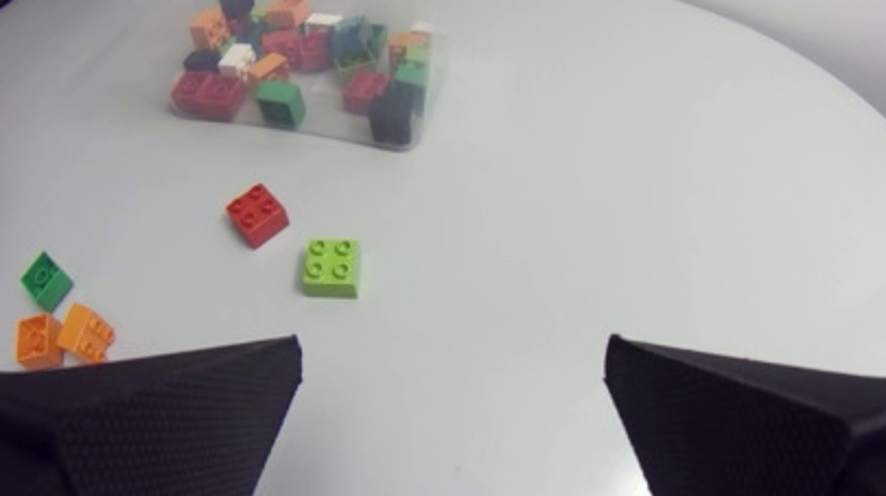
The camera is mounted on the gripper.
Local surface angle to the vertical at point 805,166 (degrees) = 90
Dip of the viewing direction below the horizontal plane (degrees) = 57
